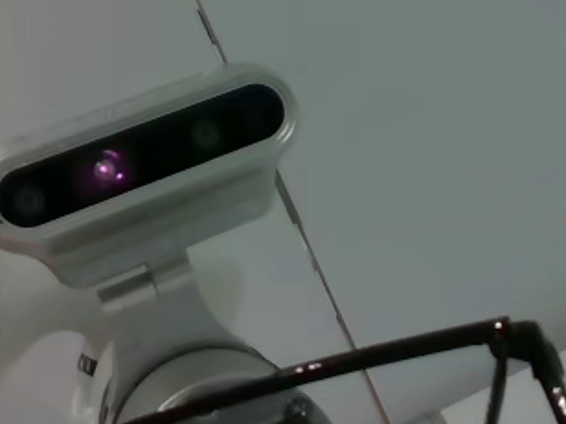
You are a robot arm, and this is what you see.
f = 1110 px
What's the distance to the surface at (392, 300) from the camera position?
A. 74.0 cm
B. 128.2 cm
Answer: A
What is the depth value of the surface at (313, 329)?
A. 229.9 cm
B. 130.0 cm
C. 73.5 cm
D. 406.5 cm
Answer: C
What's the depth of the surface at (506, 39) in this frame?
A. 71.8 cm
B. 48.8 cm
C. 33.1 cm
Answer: A
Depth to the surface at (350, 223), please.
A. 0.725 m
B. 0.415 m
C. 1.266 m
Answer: A
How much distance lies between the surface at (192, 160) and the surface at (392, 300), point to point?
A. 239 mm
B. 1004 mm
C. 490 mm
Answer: C
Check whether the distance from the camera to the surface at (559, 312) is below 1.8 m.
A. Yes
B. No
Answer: A
